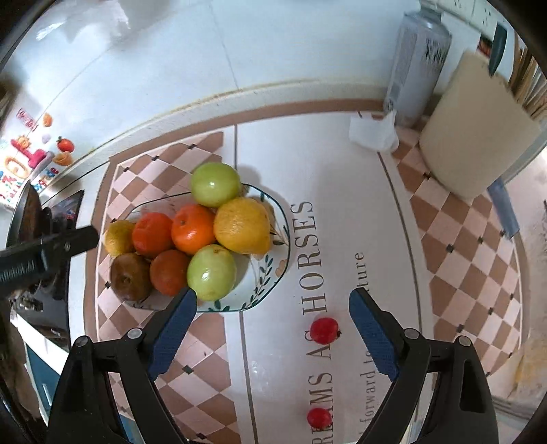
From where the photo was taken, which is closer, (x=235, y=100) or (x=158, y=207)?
(x=158, y=207)

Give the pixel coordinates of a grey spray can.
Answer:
(420,58)

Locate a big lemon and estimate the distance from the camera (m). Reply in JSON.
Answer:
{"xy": [242, 225], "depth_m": 0.207}

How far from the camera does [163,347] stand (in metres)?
0.070

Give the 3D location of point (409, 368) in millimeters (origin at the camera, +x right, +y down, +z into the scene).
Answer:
(47, 47, 50)

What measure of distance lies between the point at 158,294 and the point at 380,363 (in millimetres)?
271

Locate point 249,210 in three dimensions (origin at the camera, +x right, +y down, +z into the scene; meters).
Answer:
(-0.022, -0.021, 0.211)

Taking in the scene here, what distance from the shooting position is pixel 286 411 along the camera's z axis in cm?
19.0

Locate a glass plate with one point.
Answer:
[268,273]

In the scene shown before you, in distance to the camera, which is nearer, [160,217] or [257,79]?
[160,217]

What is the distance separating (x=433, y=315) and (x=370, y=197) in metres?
0.186

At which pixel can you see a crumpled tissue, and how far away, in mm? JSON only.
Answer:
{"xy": [374, 133], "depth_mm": 282}

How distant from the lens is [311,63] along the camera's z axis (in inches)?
10.43

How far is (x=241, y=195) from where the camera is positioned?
0.263m

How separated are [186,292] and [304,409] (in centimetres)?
22.3

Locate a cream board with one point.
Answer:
(475, 126)

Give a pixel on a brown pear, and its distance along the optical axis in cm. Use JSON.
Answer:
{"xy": [130, 276], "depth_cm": 20.7}

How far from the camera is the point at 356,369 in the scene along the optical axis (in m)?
0.199

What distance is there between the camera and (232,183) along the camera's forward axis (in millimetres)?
224

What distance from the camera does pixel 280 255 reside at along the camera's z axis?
233mm

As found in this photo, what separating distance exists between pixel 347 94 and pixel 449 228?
0.964ft

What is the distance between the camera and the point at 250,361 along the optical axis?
0.719ft

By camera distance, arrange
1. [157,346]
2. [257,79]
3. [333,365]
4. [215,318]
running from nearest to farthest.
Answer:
[157,346]
[333,365]
[215,318]
[257,79]
